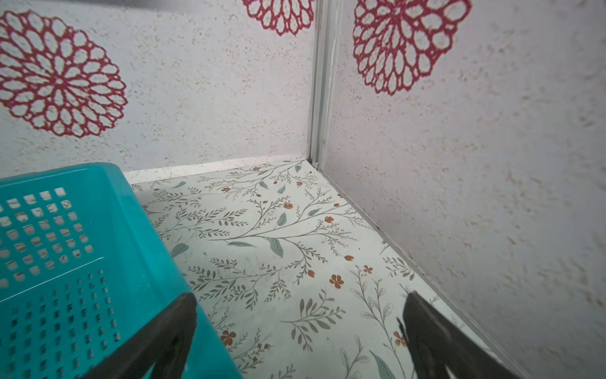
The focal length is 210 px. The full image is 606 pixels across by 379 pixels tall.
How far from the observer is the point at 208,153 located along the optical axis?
18.92 inches

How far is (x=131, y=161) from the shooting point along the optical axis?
1.399 ft

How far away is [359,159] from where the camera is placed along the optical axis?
0.44 meters

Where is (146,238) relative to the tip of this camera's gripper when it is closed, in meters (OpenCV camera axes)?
(-0.116, -0.012, 0.065)

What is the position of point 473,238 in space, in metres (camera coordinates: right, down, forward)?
(0.212, 0.063, 0.259)

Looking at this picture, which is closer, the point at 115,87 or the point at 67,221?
the point at 67,221

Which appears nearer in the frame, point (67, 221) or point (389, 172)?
point (67, 221)

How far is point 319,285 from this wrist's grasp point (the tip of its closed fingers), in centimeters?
16.9

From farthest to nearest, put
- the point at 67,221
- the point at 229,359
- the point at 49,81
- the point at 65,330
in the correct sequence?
the point at 49,81
the point at 67,221
the point at 65,330
the point at 229,359

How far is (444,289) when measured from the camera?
0.30m

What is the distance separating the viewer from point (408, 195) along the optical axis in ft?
1.11

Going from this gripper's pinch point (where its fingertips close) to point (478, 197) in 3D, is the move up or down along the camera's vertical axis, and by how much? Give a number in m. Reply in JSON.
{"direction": "up", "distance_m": 0.035}

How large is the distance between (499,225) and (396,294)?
13.3 cm

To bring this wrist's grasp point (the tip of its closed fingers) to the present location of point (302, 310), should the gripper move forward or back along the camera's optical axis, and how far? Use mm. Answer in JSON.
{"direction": "forward", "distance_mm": 130}

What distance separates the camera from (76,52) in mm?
331

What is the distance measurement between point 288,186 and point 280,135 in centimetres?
16.3

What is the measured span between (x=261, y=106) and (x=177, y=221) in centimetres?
28.5

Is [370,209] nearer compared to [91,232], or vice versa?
[91,232]

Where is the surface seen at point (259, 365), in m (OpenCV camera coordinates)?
(-0.036, 0.148, 0.184)

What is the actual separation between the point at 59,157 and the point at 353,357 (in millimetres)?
550

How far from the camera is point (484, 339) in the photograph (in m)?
0.25

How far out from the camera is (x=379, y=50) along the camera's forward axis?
0.35 meters

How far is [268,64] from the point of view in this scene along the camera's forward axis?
44.6 centimetres

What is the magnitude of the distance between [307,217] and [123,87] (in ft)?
1.26

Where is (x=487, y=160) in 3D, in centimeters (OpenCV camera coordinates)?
(20.6, -2.4, 23.3)

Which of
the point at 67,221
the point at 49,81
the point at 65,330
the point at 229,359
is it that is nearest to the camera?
the point at 229,359

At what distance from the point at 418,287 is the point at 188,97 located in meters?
0.48
